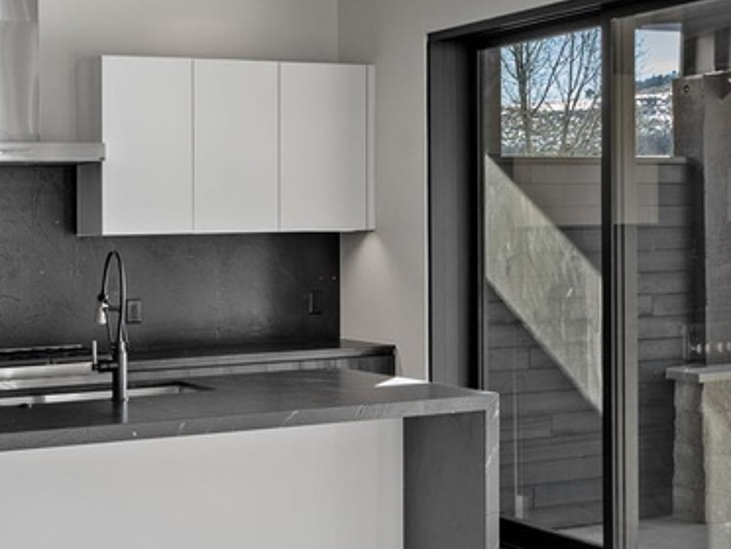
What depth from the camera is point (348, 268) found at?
7.30 m

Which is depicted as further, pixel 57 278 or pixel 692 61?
pixel 57 278

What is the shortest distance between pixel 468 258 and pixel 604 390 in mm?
1083

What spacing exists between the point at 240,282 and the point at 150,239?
479 millimetres

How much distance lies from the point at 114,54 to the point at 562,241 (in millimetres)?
2293

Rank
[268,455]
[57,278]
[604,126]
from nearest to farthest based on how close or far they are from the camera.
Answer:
1. [268,455]
2. [604,126]
3. [57,278]

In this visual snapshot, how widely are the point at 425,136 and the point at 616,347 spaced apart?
1.41 metres

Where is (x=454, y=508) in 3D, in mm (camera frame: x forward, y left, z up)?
(4766, -278, -724)

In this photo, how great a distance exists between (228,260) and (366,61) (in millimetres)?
1127

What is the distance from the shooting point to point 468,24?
6.28 metres

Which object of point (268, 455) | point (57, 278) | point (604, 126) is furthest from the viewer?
point (57, 278)

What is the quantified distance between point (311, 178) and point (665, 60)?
2.05m

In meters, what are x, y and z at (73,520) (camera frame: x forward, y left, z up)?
(4.46, 0.84, -0.71)

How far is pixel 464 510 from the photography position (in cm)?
472

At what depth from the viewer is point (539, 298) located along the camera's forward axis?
6.16 metres

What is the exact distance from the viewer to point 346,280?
24.0 ft

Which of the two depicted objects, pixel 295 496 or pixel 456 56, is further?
pixel 456 56

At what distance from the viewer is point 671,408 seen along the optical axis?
5431 mm

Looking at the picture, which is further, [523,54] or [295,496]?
[523,54]

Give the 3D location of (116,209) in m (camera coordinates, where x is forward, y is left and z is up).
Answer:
(6.54, 1.06, 0.28)

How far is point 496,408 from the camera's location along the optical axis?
15.2ft

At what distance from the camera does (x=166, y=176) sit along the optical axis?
664 cm

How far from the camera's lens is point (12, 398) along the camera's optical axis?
480 cm
